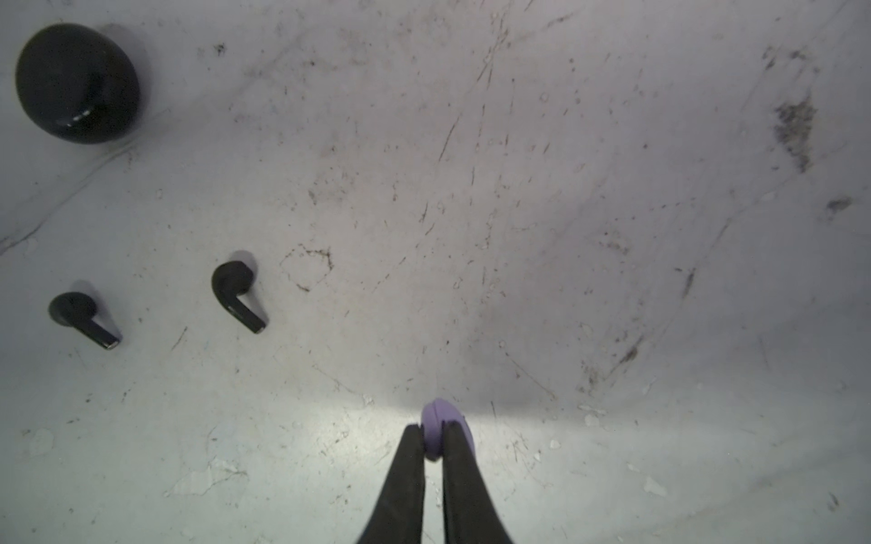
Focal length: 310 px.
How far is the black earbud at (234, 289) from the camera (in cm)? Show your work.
Physical size ~ 2.7 cm
Edges: (228, 262), (243, 324)
Apparent size = sqrt((243 - 228)**2 + (324 - 262)**2) = 64 px
Distance from the camera = focal length * physical size / apparent size = 310 * 2.7 / 64 = 13.1 cm
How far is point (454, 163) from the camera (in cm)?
13.8
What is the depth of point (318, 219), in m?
0.143
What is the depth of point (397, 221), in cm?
13.9
